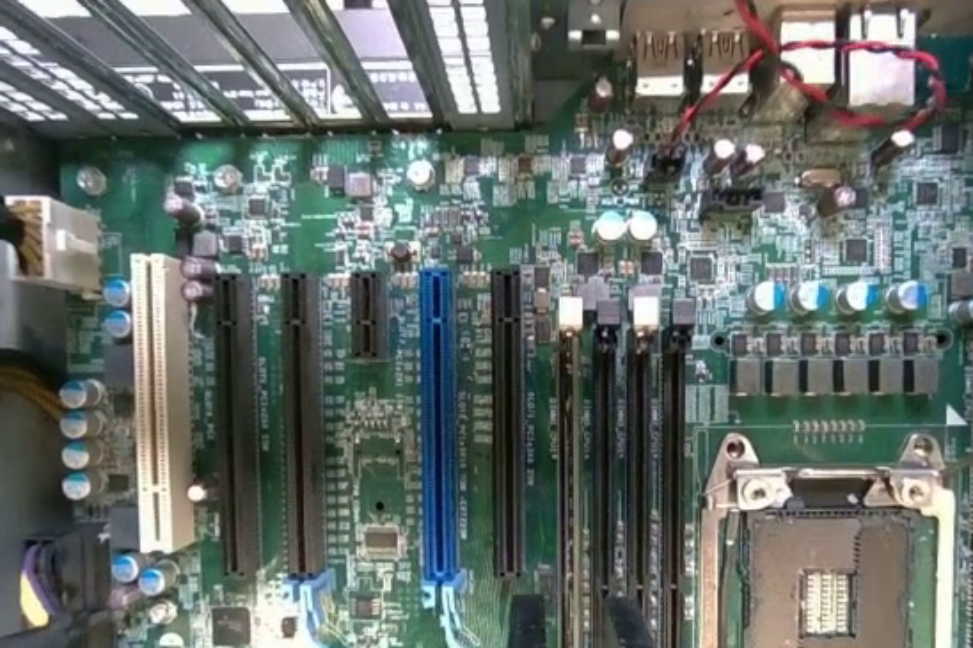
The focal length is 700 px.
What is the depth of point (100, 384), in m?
0.210
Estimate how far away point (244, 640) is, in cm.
21.4
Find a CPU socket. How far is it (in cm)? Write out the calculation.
Position in the image: (831, 599)
Edges: (700, 578), (954, 578)
Apparent size = 954 - 700 = 254 px
Real size: about 7.7 cm
Depth = focal length * real size / apparent size = 700 * 7.7 / 254 = 21.2 cm
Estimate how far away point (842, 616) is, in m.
0.209
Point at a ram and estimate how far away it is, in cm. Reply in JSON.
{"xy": [569, 517], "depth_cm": 20.9}
